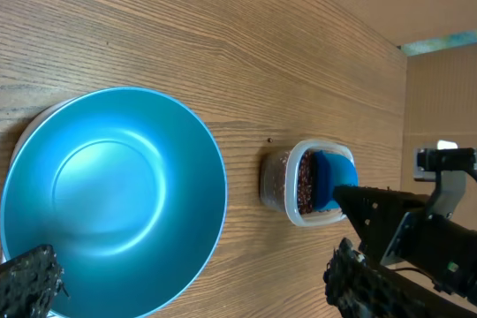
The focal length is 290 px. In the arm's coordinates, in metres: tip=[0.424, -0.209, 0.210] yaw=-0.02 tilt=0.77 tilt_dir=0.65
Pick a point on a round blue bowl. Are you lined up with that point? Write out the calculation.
Round blue bowl: pixel (115, 193)
Going straight down, the gripper lands at: (66, 196)
Error right in the image ≈ 0.042 m
Error up in the image ≈ 0.000 m
Image right, in the arm's axes = (cos(yaw), sin(yaw)) = (cos(-0.02), sin(-0.02)) = (1.000, -0.020)
Image up, in the arm's axes = (-sin(yaw), cos(yaw)) = (0.020, 1.000)
Move = error right × image right + error up × image up = 0.042 × (1.000, -0.020) + 0.000 × (0.020, 1.000) = (0.042, -0.001) m
New position = tip + move = (0.424, -0.209) + (0.042, -0.001) = (0.466, -0.210) m
Distance to move = √(0.042² + (-0.001)²) = 0.042 m
Lined up (within 0.02 m)? 0.042 ≥ 0.02, so no
